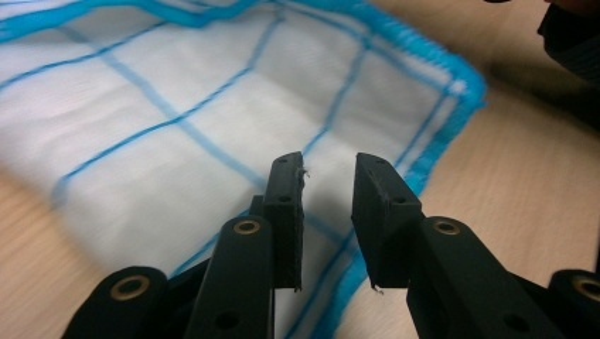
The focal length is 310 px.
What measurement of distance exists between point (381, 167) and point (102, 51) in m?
0.141

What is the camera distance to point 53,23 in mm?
148

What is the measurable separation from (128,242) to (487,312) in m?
0.105

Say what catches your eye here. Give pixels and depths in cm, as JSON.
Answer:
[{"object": "cloth", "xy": [212, 106], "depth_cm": 13.7}]

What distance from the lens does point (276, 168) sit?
3.65 inches

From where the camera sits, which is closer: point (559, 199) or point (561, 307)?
point (561, 307)

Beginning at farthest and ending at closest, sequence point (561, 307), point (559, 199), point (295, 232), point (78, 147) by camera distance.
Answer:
point (559, 199)
point (78, 147)
point (295, 232)
point (561, 307)

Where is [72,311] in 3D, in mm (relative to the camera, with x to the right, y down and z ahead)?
(-68, 43, 92)

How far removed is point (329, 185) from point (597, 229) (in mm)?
121

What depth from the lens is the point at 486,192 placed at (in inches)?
5.34

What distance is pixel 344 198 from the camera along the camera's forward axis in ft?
0.406

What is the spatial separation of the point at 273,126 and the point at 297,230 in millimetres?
69

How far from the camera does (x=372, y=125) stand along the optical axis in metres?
0.145

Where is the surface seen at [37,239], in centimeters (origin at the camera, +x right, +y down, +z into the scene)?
(-8.6, 2.3, 10.0)

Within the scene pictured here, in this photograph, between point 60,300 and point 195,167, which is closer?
point 60,300

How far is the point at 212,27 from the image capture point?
0.163 metres

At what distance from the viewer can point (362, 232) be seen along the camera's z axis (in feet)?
0.289

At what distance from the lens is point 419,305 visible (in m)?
0.068
